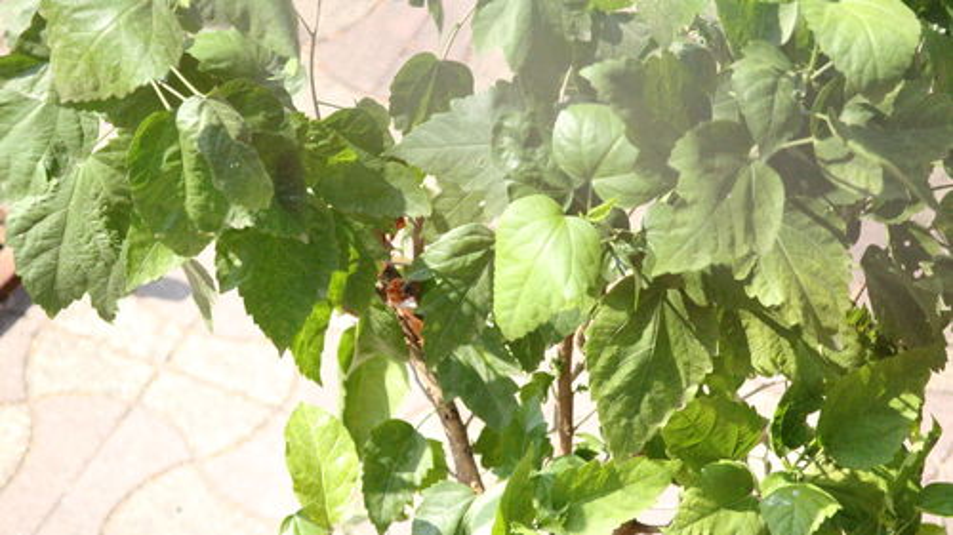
The large green leaf at pixel (75, 237) appears at a camera distance of 139 cm.
Along the camera's viewing axis, the green leaf at pixel (641, 362) is 141 cm out.
Between the green leaf at pixel (641, 362) and the large green leaf at pixel (75, 237), the distance is 38 cm.
The estimated distance from pixel (931, 147) to the plant branch at pixel (446, 416) is 54 cm.
